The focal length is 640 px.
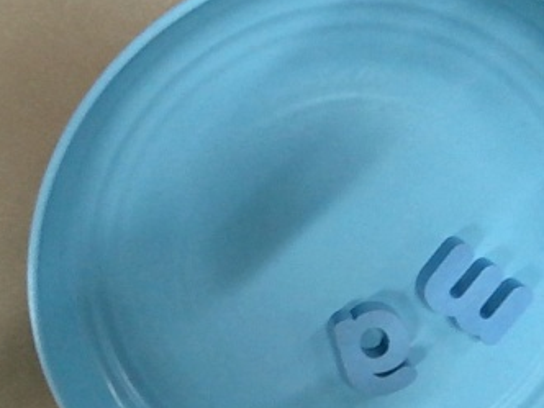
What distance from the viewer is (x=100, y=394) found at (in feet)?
0.654

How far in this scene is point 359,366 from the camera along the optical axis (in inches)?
8.27

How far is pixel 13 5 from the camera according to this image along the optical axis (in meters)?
0.185

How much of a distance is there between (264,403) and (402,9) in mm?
136

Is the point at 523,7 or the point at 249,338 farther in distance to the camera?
the point at 249,338

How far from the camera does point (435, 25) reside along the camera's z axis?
0.610ft

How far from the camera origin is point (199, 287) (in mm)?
206

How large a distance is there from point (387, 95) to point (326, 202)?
0.124ft

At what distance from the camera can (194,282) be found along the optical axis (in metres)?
0.206

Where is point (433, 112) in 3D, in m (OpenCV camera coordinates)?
(0.050, -0.028, 0.197)

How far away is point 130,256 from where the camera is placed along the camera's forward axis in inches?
7.85

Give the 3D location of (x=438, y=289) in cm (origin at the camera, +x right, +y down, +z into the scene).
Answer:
(5.4, 2.8, 20.5)

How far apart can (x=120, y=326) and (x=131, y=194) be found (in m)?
0.044

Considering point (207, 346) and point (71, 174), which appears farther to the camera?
point (207, 346)

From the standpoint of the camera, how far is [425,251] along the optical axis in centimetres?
20.8

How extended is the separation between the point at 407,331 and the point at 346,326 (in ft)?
0.068

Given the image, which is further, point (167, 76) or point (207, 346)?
point (207, 346)

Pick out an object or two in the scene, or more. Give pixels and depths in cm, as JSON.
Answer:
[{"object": "blue plate", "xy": [105, 343], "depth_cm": 20.0}]
